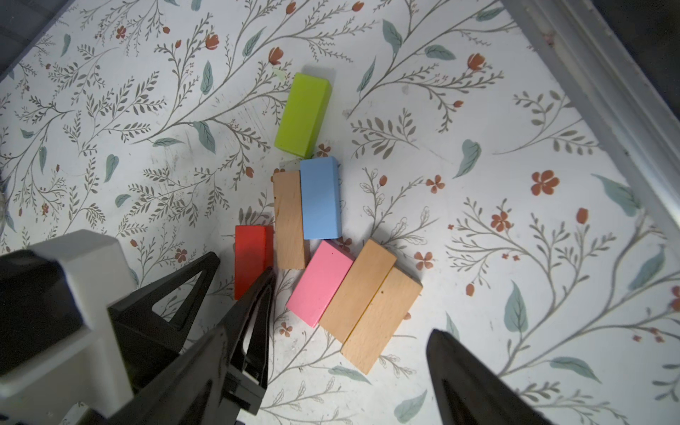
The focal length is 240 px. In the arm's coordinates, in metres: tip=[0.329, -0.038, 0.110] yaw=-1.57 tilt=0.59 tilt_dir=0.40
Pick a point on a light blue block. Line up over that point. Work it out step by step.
Light blue block: at (319, 182)
Going straight down, the gripper lands at: (360, 290)
Gap right in the image ≈ -0.031 m
Gap up in the image ≈ 0.076 m
Image right, in the arm's axes = (cos(yaw), sin(yaw)) = (cos(-1.57), sin(-1.57)) = (0.001, -1.000)
Image up, in the arm's axes = (-sin(yaw), cos(yaw)) = (1.000, 0.001)
Move = gap right × image right + gap up × image up = -0.031 × (0.001, -1.000) + 0.076 × (1.000, 0.001) = (0.076, 0.031) m
Goal = tip + move = (0.329, -0.038) + (0.076, 0.031) = (0.405, -0.007) m
Length of the move = √(0.076² + 0.031²) = 0.082 m
Already lined up (within 0.02 m)? 0.082 ≥ 0.02, so no
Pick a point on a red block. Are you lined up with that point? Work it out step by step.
Red block: at (253, 255)
Going straight down, the gripper lands at: (360, 290)
Gap right in the image ≈ -0.089 m
Gap up in the image ≈ 0.020 m
Image right, in the arm's axes = (cos(yaw), sin(yaw)) = (cos(-1.57), sin(-1.57)) = (0.001, -1.000)
Image up, in the arm's axes = (-sin(yaw), cos(yaw)) = (1.000, 0.001)
Move = gap right × image right + gap up × image up = -0.089 × (0.001, -1.000) + 0.020 × (1.000, 0.001) = (0.020, 0.089) m
Goal = tip + move = (0.329, -0.038) + (0.020, 0.089) = (0.349, 0.051) m
Length of the move = √(0.020² + 0.089²) = 0.091 m
Lined up (within 0.02 m)? 0.091 ≥ 0.02, so no
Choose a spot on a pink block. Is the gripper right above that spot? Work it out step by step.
Pink block: at (329, 266)
Going straight down, the gripper lands at: (360, 290)
Gap right in the image ≈ -0.023 m
Gap up in the image ≈ 0.015 m
Image right, in the arm's axes = (cos(yaw), sin(yaw)) = (cos(-1.57), sin(-1.57)) = (0.001, -1.000)
Image up, in the arm's axes = (-sin(yaw), cos(yaw)) = (1.000, 0.001)
Move = gap right × image right + gap up × image up = -0.023 × (0.001, -1.000) + 0.015 × (1.000, 0.001) = (0.015, 0.023) m
Goal = tip + move = (0.329, -0.038) + (0.015, 0.023) = (0.344, -0.015) m
Length of the move = √(0.015² + 0.023²) = 0.027 m
Lined up (within 0.02 m)? 0.027 ≥ 0.02, so no
